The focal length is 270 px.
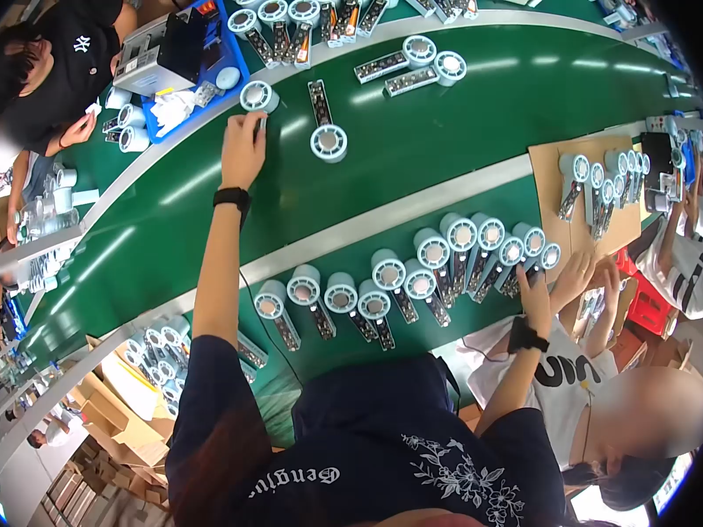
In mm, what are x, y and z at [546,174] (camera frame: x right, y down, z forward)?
(422, -188, 440)

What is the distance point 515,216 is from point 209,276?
561 millimetres

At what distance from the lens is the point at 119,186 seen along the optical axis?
1.462ft

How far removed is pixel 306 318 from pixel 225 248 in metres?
0.233

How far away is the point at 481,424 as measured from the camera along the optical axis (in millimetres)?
370

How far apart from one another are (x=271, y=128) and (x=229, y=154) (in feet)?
0.541

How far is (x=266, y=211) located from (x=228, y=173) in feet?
0.526

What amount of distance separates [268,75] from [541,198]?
1.998ft

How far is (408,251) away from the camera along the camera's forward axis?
497mm

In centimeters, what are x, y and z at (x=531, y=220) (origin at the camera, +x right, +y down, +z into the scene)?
(38.1, -9.0, 46.9)

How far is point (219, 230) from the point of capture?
1.172 feet

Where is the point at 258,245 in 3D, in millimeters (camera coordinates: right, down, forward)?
(-199, -39, 550)

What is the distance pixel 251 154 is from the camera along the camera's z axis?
15.00 inches

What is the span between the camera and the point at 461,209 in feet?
1.540

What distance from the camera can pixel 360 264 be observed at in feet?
1.676

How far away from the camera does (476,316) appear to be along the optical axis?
1.727 feet

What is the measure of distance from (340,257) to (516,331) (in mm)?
368

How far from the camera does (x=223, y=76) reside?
0.371m
